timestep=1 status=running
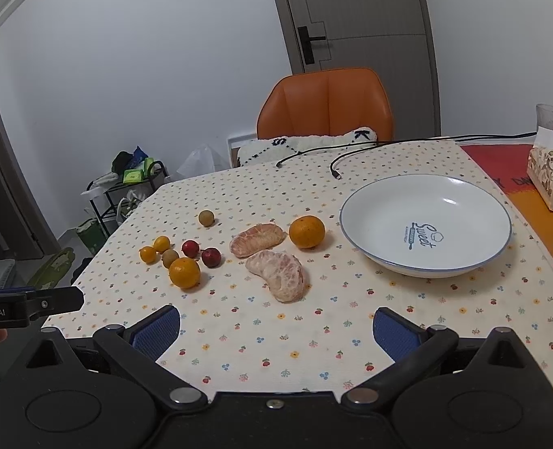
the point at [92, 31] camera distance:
59.3 inches
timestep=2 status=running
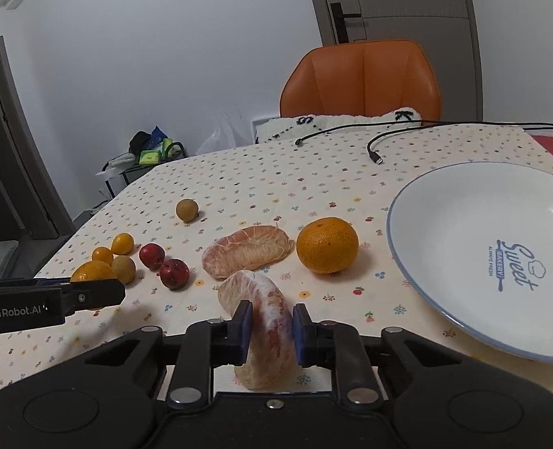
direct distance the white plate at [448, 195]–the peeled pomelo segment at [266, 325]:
7.5 inches
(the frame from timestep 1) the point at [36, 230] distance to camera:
86.8 inches
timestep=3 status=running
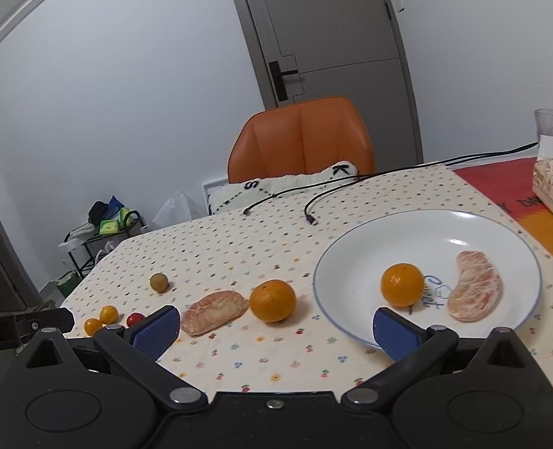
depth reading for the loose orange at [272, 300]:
10.4 inches
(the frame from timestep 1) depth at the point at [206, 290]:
13.8 inches
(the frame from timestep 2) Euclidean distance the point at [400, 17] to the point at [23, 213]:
142.7 inches
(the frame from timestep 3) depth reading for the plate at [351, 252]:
12.0 inches
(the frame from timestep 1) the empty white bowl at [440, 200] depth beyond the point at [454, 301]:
4.8 inches
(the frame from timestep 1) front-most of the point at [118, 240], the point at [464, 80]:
The point at [118, 240]
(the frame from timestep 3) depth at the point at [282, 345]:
9.9 inches
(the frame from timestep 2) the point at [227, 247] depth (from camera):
9.5 inches
